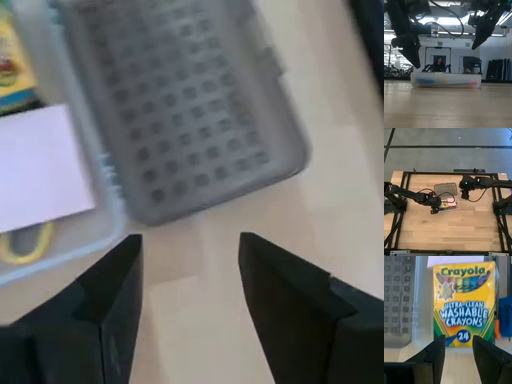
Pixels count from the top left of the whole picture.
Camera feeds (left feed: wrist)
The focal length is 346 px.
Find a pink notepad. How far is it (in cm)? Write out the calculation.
Position in the image: (26, 172)
Opposite edges: (8, 116), (36, 223)
Span in the image = √((36 - 8)² + (223 - 116)²) = 111 px
Physical span ≈ 7.9 cm
Depth = focal length · physical span / span in the image = 346 · 7.9 / 111 = 24.6 cm
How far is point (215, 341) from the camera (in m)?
0.256
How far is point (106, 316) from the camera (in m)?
0.060
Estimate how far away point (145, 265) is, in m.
0.258
